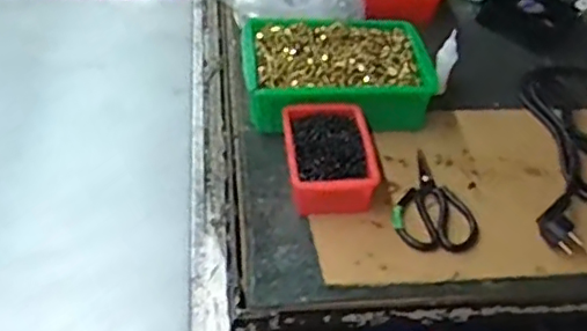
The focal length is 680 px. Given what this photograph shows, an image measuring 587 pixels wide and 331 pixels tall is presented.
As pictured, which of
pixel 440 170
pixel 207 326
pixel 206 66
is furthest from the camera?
pixel 206 66

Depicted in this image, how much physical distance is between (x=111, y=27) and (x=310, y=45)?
35.8 centimetres

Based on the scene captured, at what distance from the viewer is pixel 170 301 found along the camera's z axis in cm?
72.7

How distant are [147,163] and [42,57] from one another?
30.4cm

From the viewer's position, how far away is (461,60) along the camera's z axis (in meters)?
1.025

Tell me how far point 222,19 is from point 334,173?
17.82 inches

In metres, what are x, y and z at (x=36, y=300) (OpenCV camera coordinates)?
(-0.272, 0.143, 0.727)

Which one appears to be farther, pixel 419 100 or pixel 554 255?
pixel 419 100

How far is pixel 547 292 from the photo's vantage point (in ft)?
2.493

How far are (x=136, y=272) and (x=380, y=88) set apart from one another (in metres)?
0.379

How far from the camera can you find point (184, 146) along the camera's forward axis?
2.959 ft

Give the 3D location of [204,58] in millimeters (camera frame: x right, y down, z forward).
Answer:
(-136, -164, 1047)

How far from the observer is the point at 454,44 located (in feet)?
3.145

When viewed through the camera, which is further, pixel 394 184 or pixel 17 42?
pixel 17 42

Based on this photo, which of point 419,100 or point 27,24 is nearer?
point 419,100

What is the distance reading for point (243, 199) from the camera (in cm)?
81.9

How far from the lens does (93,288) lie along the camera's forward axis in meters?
0.741

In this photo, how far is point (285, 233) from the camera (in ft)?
2.571

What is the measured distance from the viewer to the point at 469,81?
3.340 ft

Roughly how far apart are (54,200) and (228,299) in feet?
0.855

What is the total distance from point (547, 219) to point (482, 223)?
7.3 cm

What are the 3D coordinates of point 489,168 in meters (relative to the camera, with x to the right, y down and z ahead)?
(0.256, 0.004, 0.891)

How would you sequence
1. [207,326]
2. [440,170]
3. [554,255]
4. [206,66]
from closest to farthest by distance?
[207,326], [554,255], [440,170], [206,66]
